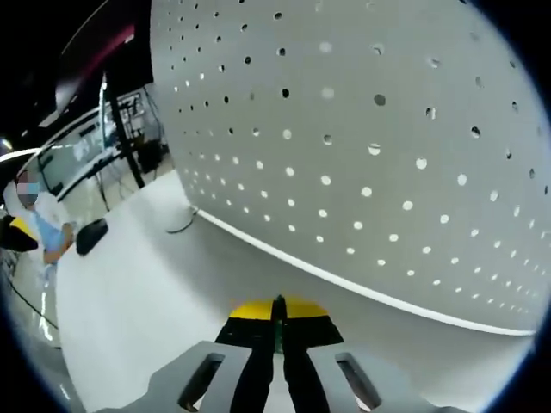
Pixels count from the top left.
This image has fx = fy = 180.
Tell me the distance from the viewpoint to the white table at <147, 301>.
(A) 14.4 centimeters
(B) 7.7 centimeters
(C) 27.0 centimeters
(A) 14.4 centimeters
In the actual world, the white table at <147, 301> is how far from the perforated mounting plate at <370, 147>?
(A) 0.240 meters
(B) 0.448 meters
(A) 0.240 meters
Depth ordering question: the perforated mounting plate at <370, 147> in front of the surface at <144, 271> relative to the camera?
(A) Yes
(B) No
(A) Yes
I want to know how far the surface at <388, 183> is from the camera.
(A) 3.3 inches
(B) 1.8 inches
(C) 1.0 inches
(A) 3.3 inches
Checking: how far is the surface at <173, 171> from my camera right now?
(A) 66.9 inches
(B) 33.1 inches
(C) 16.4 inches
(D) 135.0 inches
(C) 16.4 inches
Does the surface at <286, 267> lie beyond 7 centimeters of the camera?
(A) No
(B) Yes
(B) Yes
